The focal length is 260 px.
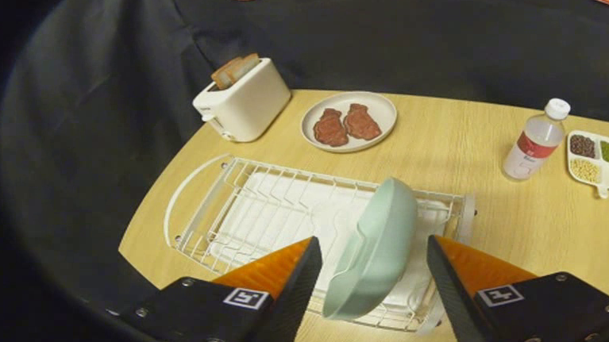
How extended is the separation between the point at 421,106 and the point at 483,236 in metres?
0.32

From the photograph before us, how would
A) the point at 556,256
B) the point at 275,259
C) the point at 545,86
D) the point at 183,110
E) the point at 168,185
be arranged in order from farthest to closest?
1. the point at 183,110
2. the point at 168,185
3. the point at 545,86
4. the point at 556,256
5. the point at 275,259

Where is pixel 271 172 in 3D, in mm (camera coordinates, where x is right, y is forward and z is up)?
(-66, 511, -4)

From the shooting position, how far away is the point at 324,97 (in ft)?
1.96

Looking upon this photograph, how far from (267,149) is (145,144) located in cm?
67.7

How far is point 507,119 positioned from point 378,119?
264 millimetres

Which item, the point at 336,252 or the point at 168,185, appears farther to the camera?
the point at 168,185

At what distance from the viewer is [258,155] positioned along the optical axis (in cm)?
56.4

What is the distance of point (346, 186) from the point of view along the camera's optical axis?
42.9 cm

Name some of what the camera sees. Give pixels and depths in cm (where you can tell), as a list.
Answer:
- white toaster (244, 98): 52.3 cm
- clear bottle (535, 142)
- pale green plate (374, 249)
- white wire dish rack (264, 213)

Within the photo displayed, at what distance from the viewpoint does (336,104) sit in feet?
1.84

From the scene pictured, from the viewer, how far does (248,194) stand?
19.62 inches

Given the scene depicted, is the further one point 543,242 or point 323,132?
point 323,132

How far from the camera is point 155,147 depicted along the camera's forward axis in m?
0.95

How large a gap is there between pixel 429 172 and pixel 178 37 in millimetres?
925

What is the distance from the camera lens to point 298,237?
40.5cm

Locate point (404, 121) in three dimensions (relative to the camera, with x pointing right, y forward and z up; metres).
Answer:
(0.194, 0.474, 0.111)

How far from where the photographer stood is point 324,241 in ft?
1.27
